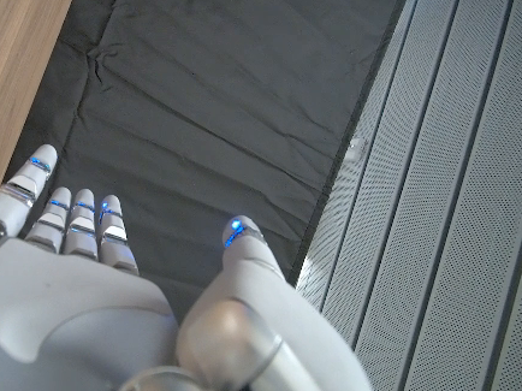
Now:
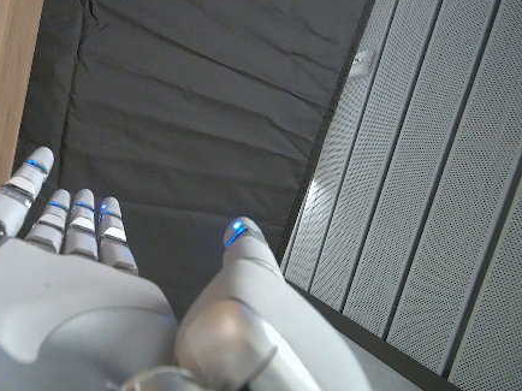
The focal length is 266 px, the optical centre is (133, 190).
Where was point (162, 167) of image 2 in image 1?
[151, 231]
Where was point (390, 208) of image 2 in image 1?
[385, 299]
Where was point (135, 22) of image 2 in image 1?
[138, 88]
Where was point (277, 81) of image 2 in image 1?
[272, 159]
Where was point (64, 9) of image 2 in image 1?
[70, 67]
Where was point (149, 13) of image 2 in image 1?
[153, 82]
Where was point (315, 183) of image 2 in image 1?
[309, 260]
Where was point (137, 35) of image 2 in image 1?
[139, 100]
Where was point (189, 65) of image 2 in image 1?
[187, 134]
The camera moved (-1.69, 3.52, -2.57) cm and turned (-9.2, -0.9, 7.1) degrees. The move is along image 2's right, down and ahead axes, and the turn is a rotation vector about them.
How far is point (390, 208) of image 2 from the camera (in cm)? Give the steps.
In image 1: (385, 299)
Lens distortion: small, but non-square pixels can throw off triangulation
Depth ≈ 124.4 cm
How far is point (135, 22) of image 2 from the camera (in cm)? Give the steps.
In image 1: (138, 88)
Lens distortion: small, but non-square pixels can throw off triangulation
Depth ≈ 61.3 cm
